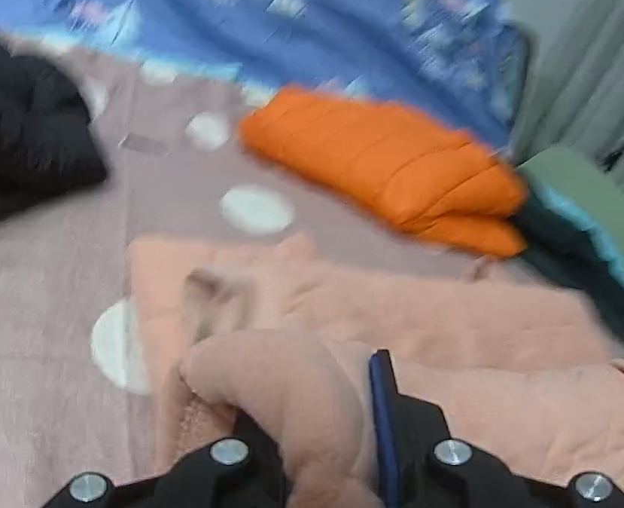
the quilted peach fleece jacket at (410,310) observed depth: 30.4 centimetres
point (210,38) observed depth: 93.9 centimetres
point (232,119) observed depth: 73.7 centimetres
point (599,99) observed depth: 133.4 centimetres
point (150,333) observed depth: 23.4 centimetres
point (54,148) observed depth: 30.3 centimetres
